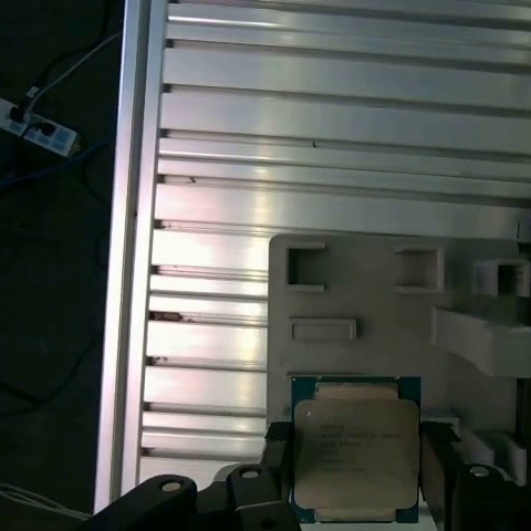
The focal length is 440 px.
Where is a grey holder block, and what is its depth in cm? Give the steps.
Location: (501, 349)
Opposite edges: (477, 368), (487, 320)
Size in the image = sqrt((487 - 477)**2 + (368 - 320)**2) = 49 px
True size ~ 2.8 cm
Distance from the camera = focal length * true size / size in the image = 440 * 2.8 / 49 = 25.1 cm
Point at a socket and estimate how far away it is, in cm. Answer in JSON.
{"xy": [63, 143], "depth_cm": 117.6}
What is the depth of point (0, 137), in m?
1.174
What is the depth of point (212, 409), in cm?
38.1
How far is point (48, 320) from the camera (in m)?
1.181
